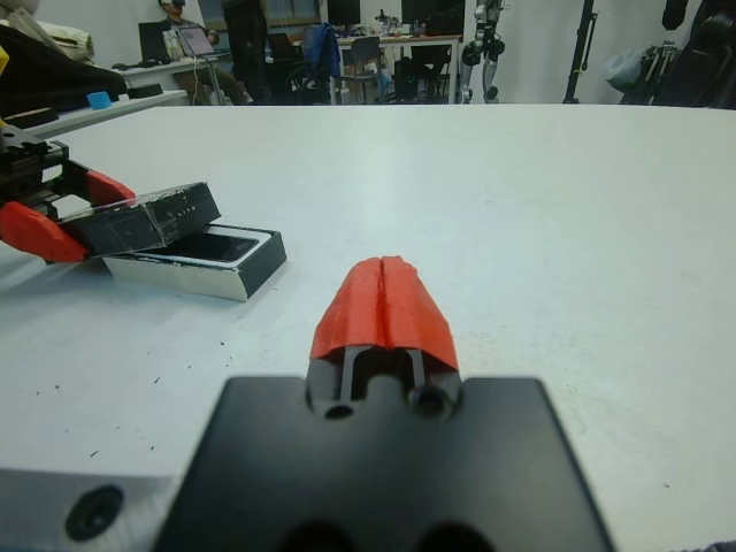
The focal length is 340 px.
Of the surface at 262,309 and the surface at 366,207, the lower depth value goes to the surface at 262,309.
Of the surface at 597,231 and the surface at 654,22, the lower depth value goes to the surface at 597,231.
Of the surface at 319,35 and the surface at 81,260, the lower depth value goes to the surface at 81,260.
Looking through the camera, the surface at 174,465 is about 123 mm away.
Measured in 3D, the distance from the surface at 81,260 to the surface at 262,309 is 119 mm.
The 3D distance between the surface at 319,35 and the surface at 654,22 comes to 2014 mm.
